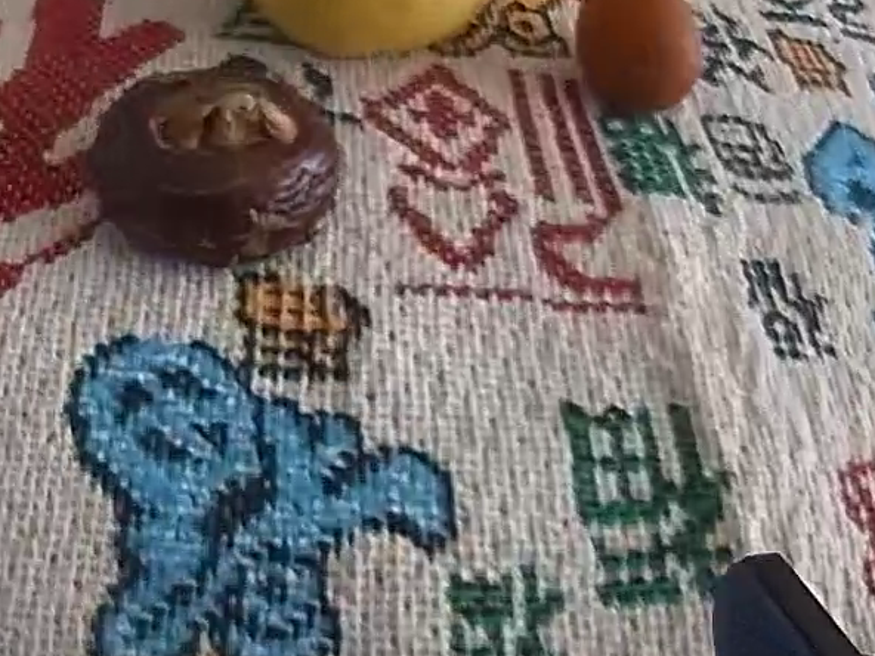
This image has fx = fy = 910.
**If this photo were rotated 90 degrees counterclockwise, would the dark wrinkled dried fruit seen at (218, 169) be below or above the small brown round fruit seen at (639, 40)?**
below

**If someone accidentally deleted half the image and the dark wrinkled dried fruit seen at (218, 169) survived, which half went, right or left?**
right

**Which of the dark wrinkled dried fruit seen at (218, 169) or the small brown round fruit seen at (639, 40) leaves more empty space between itself and the top of the image?**
the dark wrinkled dried fruit

**Reading the photo as a north-up map, which of the small brown round fruit seen at (639, 40) or the dark wrinkled dried fruit seen at (218, 169) would you reach first when walking in from its southern edge?**
the dark wrinkled dried fruit

